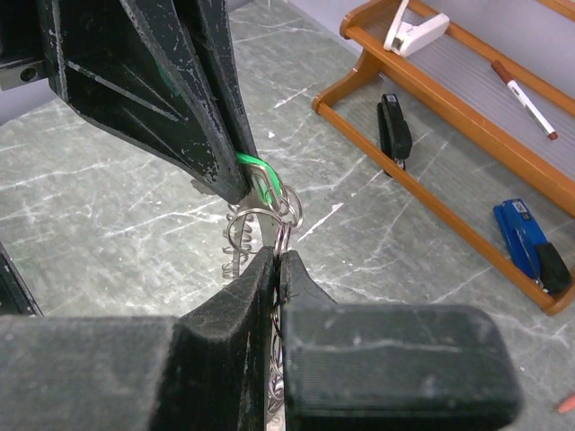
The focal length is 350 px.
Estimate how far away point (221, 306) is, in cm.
8.6
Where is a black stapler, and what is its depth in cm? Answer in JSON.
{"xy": [396, 143], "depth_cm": 55.0}
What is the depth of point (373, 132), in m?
0.639
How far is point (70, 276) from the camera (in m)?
0.497
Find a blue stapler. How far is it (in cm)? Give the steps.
Pixel: (535, 256)
Endpoints: (500, 205), (559, 292)
Size in pixels = sqrt((559 - 500)^2 + (292 - 205)^2) = 105 px
Real size ≈ 15.0 cm
Distance = focal length * real size / size in pixels = 350 * 15.0 / 105 = 50.0 cm
